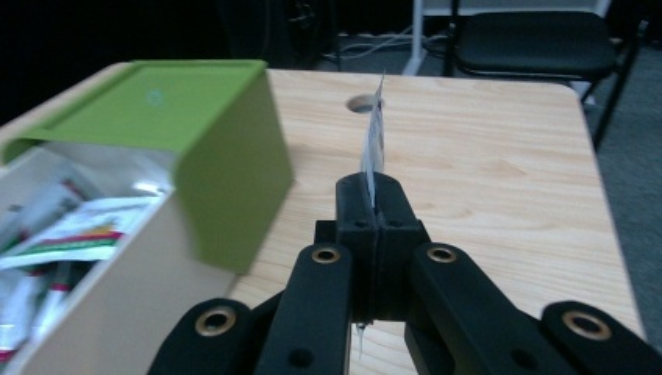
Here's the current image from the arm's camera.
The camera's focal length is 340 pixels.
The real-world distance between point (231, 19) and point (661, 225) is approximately 160 cm.
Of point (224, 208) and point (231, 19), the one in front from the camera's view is point (224, 208).
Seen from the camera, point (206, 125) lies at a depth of 21 cm.
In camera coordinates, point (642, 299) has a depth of 74 cm.
